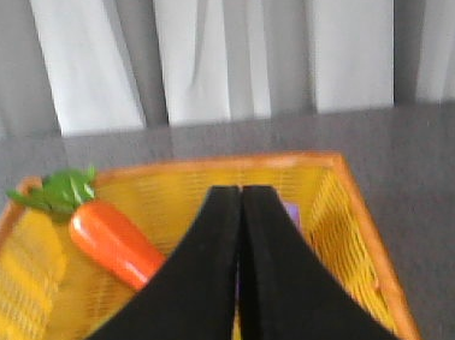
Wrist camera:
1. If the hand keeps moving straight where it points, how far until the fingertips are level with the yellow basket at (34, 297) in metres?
0.273
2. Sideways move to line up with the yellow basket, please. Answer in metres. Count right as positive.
-0.163
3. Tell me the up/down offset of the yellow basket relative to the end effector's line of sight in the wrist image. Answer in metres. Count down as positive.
0.243
